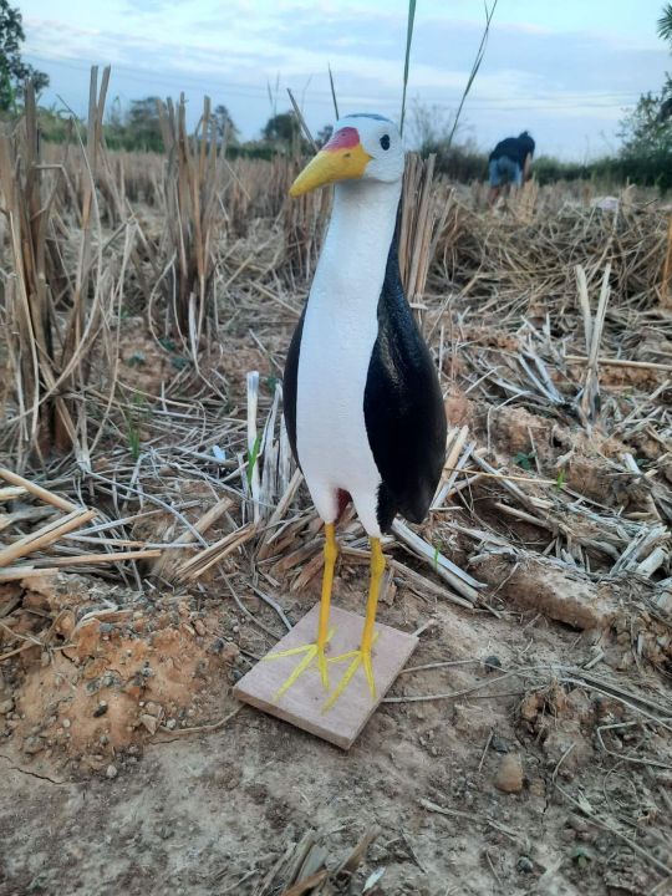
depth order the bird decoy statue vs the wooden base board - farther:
The wooden base board.
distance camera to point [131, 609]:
50.6cm.
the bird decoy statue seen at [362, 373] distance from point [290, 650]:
19.0cm.
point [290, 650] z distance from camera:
52.0cm.
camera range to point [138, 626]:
49.8cm.
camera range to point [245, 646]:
53.4cm.
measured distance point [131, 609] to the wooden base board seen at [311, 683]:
11.4cm.
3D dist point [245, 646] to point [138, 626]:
7.1cm.
